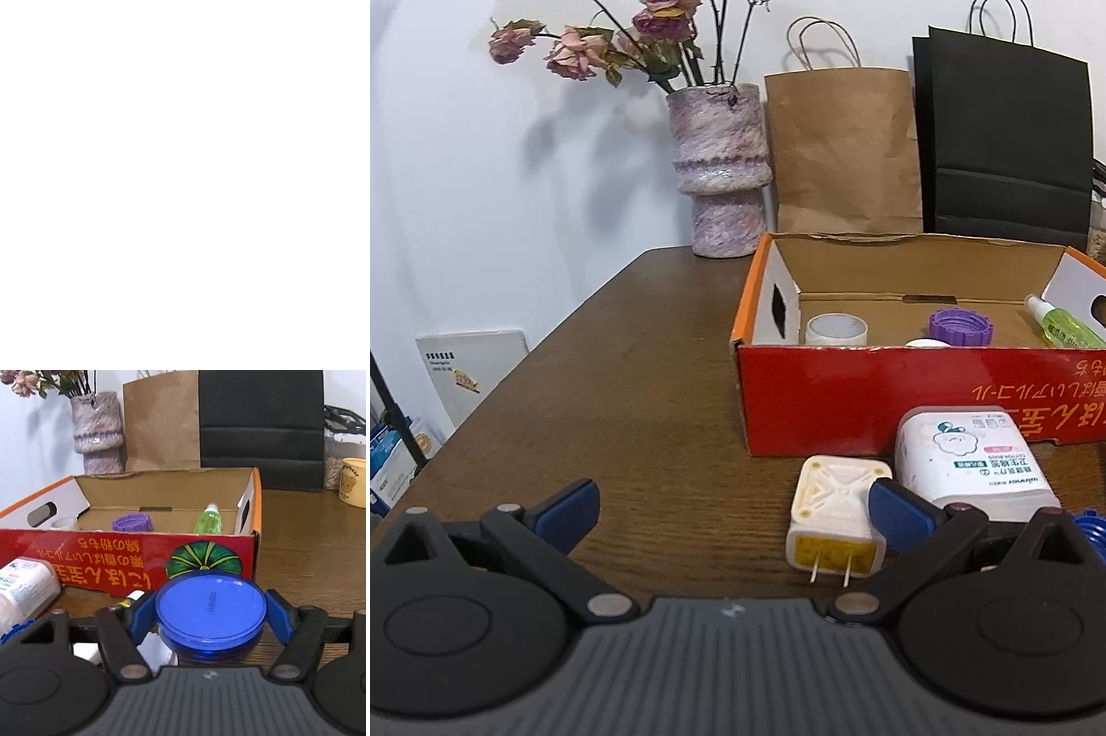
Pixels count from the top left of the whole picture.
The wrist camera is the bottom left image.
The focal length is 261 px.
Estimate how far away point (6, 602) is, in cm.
16.0
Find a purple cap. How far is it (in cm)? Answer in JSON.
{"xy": [133, 523], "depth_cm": 33.9}
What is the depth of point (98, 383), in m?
0.604
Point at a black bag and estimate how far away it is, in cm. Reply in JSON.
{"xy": [261, 414], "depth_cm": 47.3}
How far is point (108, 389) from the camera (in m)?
0.609
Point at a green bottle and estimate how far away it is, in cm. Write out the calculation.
Position in the image: (208, 519)
Edge pixels: (197, 519), (221, 519)
Size in the image = 221 − 197 = 24 px
Real size ≈ 3.0 cm
Distance from the camera = focal length × real size ÷ size in the image = 261 × 3.0 ÷ 24 = 32.6 cm
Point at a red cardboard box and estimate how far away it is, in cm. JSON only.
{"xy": [127, 557], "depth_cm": 20.4}
